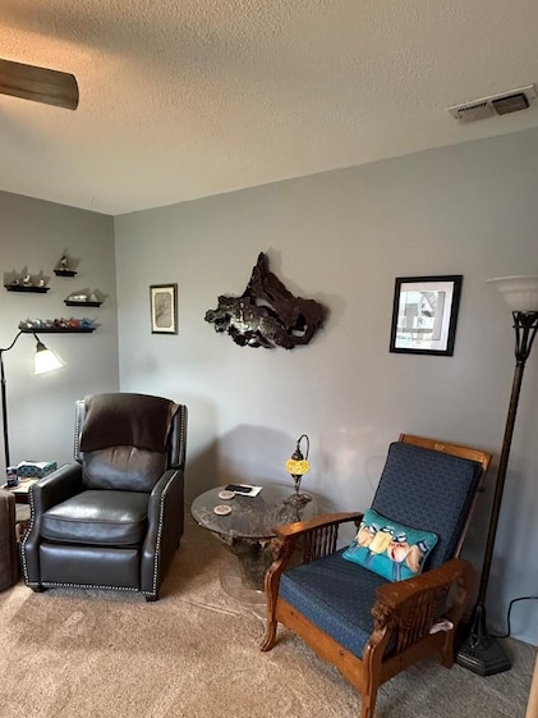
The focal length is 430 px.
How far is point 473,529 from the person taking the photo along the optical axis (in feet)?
7.58

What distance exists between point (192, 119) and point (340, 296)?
124 cm

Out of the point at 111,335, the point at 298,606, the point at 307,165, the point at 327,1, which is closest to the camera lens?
the point at 327,1

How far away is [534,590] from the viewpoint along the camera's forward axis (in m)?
2.12

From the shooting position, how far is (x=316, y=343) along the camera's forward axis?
2846mm

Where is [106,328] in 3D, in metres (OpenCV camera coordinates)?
(-1.48, -0.25, 3.87)

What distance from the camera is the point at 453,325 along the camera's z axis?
2374mm

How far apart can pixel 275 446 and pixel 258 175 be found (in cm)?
177

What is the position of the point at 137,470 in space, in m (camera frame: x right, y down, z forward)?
(-0.88, 0.75, 2.75)

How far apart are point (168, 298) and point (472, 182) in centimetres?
225

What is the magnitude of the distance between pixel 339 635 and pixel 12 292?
125 inches

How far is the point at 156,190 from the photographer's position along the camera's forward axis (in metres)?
3.19

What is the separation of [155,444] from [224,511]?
813mm

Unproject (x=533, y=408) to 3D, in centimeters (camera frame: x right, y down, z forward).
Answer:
(126, 26, 215)

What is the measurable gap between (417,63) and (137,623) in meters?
2.71

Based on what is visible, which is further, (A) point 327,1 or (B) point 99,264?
(B) point 99,264

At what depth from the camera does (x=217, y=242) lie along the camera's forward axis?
328cm

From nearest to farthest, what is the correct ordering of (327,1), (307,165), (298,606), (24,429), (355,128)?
(327,1) → (298,606) → (355,128) → (307,165) → (24,429)

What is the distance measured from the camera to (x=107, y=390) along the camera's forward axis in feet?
12.9

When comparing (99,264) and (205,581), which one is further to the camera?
(99,264)

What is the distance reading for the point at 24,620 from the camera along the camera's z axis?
2029mm

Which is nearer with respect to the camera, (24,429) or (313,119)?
(313,119)

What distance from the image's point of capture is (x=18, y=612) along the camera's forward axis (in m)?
2.09
